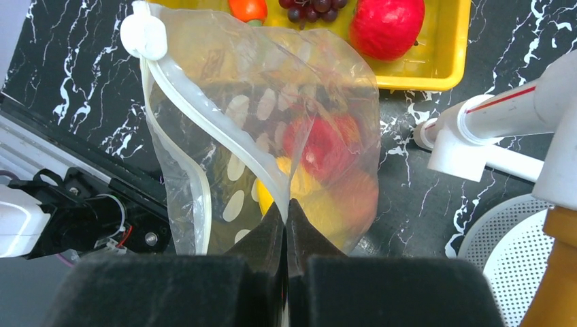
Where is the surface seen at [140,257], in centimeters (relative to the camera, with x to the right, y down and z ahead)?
(-1.7, 1.1, 3.4)

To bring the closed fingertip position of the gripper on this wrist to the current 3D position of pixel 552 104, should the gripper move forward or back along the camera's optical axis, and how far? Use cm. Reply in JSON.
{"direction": "back", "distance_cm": 4.7}

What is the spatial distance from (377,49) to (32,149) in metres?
0.55

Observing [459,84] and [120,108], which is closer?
[459,84]

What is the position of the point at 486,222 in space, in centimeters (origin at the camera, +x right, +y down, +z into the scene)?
(23.8, 6.7, 35.2)

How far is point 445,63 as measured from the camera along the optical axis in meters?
0.32

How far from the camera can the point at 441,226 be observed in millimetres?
366

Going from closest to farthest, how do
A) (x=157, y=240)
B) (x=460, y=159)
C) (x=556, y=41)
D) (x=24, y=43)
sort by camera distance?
(x=460, y=159) → (x=556, y=41) → (x=157, y=240) → (x=24, y=43)

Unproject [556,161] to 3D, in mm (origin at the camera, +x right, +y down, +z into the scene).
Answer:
(82, -1, 89)

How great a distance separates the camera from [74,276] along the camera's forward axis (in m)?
0.03

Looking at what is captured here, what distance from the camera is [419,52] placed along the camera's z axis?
359 millimetres

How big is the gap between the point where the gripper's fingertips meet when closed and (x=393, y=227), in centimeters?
27.2

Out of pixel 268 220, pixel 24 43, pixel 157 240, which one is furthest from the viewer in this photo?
pixel 24 43

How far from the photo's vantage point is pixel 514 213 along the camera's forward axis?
346mm

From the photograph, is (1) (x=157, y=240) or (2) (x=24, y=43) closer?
(1) (x=157, y=240)

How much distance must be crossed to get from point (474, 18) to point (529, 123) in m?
0.30

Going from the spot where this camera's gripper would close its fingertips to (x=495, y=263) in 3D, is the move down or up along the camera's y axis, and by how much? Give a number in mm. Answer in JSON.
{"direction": "down", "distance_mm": 79}

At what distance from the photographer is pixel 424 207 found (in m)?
0.37

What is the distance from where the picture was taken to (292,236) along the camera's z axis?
9.4 centimetres

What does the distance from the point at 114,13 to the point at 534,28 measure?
0.56m

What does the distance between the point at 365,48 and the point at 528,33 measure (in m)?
0.20

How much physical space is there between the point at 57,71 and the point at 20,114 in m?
0.10

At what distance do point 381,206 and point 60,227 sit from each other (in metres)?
0.38

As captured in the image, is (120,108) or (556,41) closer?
(556,41)

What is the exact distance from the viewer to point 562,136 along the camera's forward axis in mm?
89

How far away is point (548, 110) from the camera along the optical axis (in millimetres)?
105

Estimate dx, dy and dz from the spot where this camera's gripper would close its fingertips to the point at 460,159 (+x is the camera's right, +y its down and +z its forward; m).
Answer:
(0.126, -0.024, 0.062)
